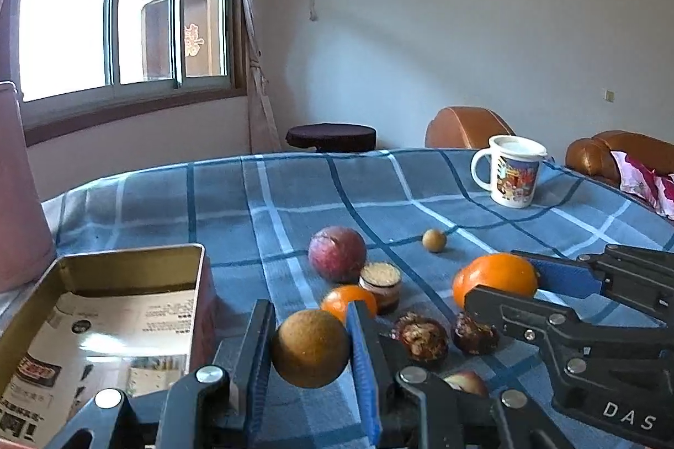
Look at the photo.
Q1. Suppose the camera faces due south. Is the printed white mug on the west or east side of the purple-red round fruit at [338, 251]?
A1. west

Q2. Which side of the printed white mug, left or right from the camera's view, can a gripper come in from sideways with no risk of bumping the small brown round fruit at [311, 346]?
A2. right

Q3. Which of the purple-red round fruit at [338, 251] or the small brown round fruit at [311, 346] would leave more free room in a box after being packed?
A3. the small brown round fruit

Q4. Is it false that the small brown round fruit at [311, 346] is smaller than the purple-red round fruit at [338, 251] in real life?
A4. no

